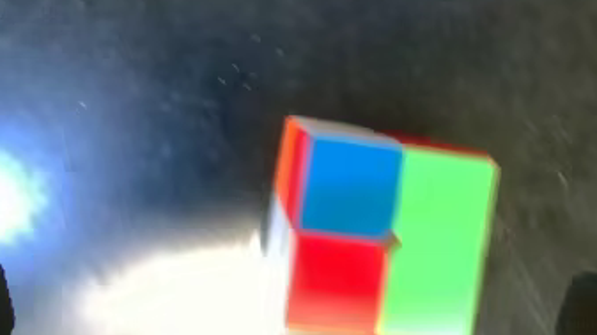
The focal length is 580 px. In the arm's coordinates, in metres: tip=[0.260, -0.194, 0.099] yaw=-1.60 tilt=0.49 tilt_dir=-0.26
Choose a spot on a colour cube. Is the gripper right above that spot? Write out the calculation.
Colour cube: pixel (381, 211)
Spot straight below the gripper: (255, 186)
Gap right in the picture ≈ 0.028 m
Gap up in the picture ≈ 0.003 m
Picture right, in the arm's axes = (cos(yaw), sin(yaw)) = (cos(-1.60), sin(-1.60)) = (-0.029, -1.000)
Picture up, in the arm's axes = (-sin(yaw), cos(yaw)) = (1.000, -0.029)
Move = gap right * picture right + gap up * picture up = 0.028 * (-0.029, -1.000) + 0.003 * (1.000, -0.029) = (0.002, -0.028) m
Goal = tip + move = (0.260, -0.194) + (0.002, -0.028) = (0.262, -0.222) m
Distance to move = sqrt(0.002^2 + (-0.028)^2) = 0.028 m
Lined up (within 0.02 m)? 0.028 >= 0.02, so no
